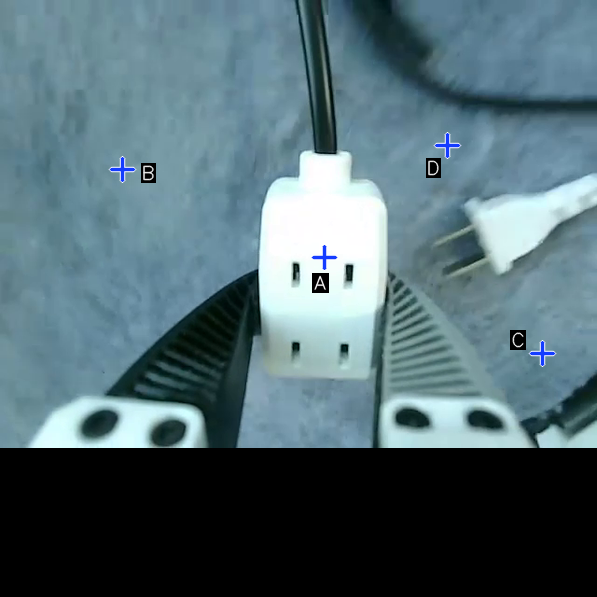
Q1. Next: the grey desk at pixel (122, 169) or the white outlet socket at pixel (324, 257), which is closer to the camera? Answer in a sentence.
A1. The closer one is the white outlet socket.

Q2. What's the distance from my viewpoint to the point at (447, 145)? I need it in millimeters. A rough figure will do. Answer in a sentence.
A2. The point at (447, 145) sits about 133 millimeters away.

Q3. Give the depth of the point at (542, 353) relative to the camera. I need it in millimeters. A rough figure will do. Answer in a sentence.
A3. The depth is 158 millimeters.

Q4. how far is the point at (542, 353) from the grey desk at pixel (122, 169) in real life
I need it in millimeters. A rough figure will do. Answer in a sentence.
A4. The distance is about 169 millimeters.

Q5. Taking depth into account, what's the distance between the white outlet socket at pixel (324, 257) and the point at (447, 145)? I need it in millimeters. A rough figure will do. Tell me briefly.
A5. approx 60 millimeters

